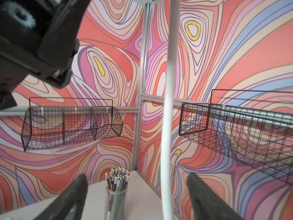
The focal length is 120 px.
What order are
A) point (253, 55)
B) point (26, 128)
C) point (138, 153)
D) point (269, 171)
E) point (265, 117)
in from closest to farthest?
point (265, 117) → point (269, 171) → point (253, 55) → point (26, 128) → point (138, 153)

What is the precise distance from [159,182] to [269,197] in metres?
0.44

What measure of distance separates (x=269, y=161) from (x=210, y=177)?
0.615 feet

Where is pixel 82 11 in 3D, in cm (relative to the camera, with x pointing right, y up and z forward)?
(-4.5, 6.4, 8.3)

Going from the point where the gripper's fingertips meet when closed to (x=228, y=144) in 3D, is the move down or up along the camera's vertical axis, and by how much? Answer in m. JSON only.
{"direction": "down", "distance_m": 0.057}

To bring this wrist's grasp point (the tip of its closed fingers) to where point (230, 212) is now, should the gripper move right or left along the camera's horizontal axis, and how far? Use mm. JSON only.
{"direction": "right", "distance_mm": 48}

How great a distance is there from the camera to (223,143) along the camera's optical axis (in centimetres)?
45.1

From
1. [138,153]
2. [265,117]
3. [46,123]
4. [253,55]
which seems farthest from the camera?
[138,153]

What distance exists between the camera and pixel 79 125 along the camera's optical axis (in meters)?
0.59

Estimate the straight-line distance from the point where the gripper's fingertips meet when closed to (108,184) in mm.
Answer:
404

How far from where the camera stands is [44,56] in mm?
88

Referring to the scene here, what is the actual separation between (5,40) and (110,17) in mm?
672

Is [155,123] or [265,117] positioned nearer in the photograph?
[265,117]

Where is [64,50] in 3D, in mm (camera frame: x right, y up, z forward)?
(-67, 45, 94)

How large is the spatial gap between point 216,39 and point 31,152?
86.4 centimetres

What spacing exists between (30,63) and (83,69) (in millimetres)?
548

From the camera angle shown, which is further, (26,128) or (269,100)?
(26,128)

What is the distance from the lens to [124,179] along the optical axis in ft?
1.39

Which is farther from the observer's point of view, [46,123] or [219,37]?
[46,123]

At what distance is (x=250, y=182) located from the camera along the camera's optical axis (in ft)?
1.30

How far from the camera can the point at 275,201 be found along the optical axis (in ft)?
1.16

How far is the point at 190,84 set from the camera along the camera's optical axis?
0.55 metres

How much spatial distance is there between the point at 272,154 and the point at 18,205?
3.111ft

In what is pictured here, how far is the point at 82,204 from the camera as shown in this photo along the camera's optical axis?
0.08 meters

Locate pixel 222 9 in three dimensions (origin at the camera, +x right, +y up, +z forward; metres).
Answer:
(0.264, 0.329, 0.457)

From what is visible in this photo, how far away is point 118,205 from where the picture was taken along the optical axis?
42.7 cm

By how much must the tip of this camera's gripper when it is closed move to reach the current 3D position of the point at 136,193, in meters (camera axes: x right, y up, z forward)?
(-0.047, -0.341, 0.519)
